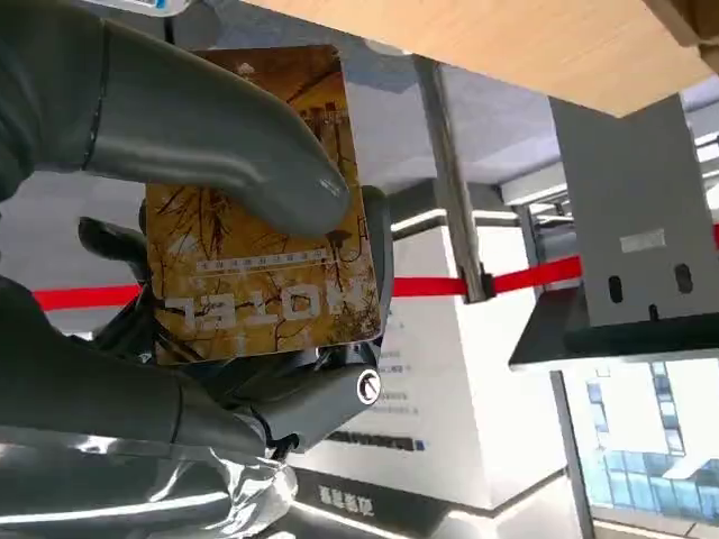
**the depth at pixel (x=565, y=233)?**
Estimated at 394.5 cm.

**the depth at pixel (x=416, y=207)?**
Estimated at 335.9 cm.

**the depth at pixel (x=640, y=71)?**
Estimated at 42.4 cm.

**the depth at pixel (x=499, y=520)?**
Estimated at 296.4 cm.

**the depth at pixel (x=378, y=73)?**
Estimated at 185.5 cm.

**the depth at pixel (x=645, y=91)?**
Estimated at 46.9 cm.

